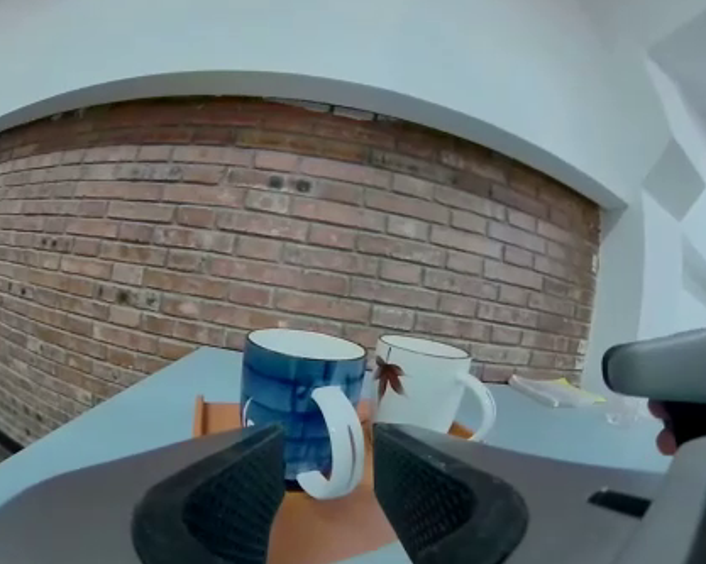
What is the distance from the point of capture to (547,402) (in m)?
0.518

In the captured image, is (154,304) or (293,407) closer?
(293,407)

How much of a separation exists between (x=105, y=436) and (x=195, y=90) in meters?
0.768

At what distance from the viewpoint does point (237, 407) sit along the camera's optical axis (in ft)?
0.671

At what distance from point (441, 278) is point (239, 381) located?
1.751 feet

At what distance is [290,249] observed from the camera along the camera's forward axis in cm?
60.3

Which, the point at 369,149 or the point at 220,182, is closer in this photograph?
the point at 220,182

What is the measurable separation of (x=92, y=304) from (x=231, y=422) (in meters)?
0.722

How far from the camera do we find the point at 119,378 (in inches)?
20.39

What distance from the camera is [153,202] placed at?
0.554 metres

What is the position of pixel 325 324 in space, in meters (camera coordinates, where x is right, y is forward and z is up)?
(-0.065, 0.609, -0.103)

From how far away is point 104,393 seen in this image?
506mm

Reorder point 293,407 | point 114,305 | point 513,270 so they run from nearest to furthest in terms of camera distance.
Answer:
point 293,407, point 114,305, point 513,270

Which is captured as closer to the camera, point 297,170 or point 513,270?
point 297,170

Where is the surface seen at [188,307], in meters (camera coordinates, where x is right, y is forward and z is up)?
(-0.409, 0.560, -0.058)

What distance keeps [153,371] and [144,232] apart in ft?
1.232

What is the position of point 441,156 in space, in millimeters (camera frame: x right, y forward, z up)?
(247, 671, 349)

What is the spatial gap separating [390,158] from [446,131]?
168 mm

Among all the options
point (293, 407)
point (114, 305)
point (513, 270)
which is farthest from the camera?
point (513, 270)

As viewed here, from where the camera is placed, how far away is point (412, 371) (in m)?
0.176

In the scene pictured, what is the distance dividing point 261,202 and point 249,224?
0.205ft

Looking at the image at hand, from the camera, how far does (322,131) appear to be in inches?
24.57

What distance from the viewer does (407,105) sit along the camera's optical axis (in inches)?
21.89
